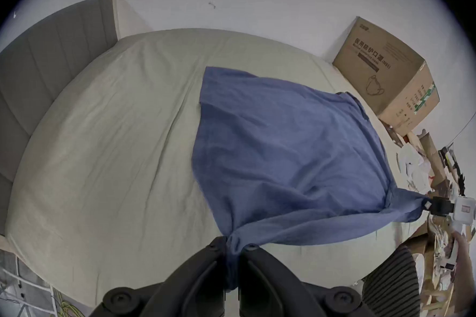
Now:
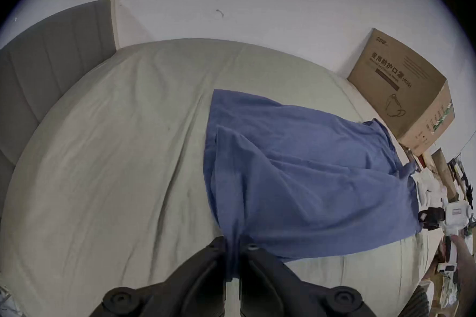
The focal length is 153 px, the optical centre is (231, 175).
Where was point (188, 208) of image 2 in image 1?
[187, 131]
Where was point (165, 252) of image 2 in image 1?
[169, 155]
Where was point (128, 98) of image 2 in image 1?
[140, 73]
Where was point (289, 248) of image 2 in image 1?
[256, 157]
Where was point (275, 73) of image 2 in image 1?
[258, 55]
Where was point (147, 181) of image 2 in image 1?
[159, 118]
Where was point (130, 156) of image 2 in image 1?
[146, 106]
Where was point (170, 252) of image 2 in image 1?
[173, 155]
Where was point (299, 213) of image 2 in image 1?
[263, 135]
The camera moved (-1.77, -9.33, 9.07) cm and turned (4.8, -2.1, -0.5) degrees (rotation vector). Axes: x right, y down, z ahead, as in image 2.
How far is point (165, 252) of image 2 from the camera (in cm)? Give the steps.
Same point in image 1: (169, 155)
Lens distortion: too large to triangulate
Depth by eye ≈ 13.9 cm
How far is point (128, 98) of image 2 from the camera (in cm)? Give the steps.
Same point in image 1: (140, 73)
Lens distortion: too large to triangulate
Depth by eye ≈ 25.7 cm
